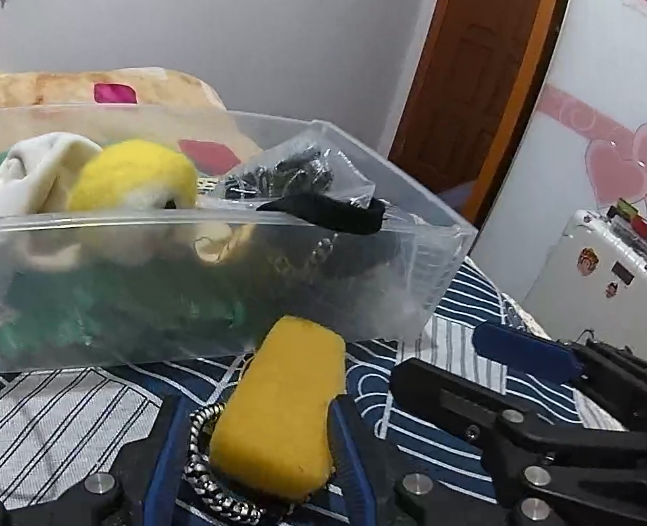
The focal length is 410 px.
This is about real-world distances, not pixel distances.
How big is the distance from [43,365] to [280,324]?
0.098m

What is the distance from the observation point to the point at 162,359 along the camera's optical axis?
6.17 inches

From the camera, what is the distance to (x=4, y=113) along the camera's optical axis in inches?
7.01

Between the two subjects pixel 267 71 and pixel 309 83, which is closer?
pixel 267 71

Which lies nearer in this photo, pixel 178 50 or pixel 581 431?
pixel 581 431

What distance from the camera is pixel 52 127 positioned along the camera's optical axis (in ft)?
0.659

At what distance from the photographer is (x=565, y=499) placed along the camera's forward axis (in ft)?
0.229

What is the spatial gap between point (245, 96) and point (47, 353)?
69.21 inches

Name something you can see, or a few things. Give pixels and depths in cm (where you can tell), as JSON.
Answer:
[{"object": "white suitcase", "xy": [609, 282], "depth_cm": 65.8}, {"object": "beige blanket", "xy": [50, 91], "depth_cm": 54.7}, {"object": "silver chain", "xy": [214, 486]}, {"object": "clear plastic bin", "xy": [155, 301]}, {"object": "yellow plush", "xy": [129, 176], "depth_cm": 11.9}, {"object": "yellow sponge", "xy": [284, 407], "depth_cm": 11.6}]

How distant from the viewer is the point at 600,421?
0.702ft

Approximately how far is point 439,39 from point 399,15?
9.72 inches

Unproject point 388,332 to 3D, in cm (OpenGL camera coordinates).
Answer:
(3.5, -3.6, -21.4)

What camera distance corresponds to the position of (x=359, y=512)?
2.84 inches

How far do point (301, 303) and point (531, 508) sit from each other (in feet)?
0.410

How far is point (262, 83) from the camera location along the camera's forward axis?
5.554 ft

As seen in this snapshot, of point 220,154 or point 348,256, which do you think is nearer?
point 348,256

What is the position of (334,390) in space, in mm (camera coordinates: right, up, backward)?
(4, -42, -130)

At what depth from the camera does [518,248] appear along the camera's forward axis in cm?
125.0
